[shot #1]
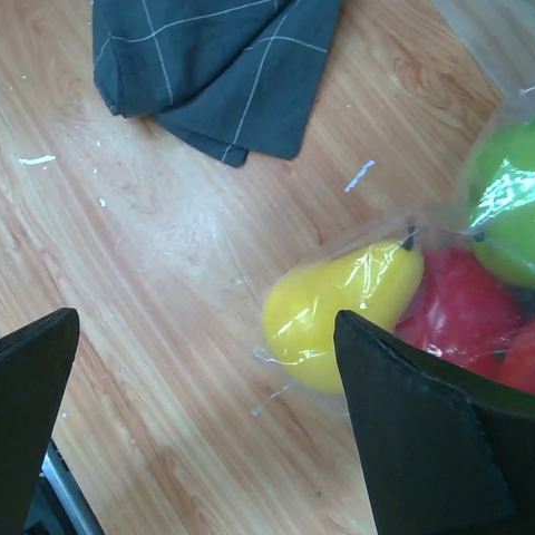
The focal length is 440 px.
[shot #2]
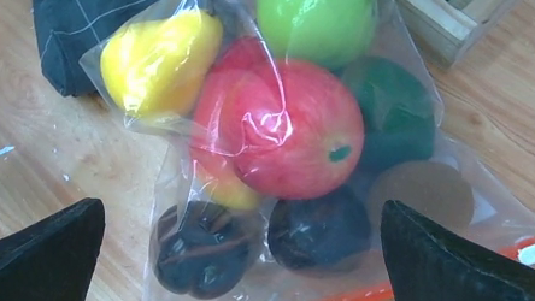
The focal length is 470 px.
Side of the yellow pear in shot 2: left.
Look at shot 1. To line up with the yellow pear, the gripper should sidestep right.
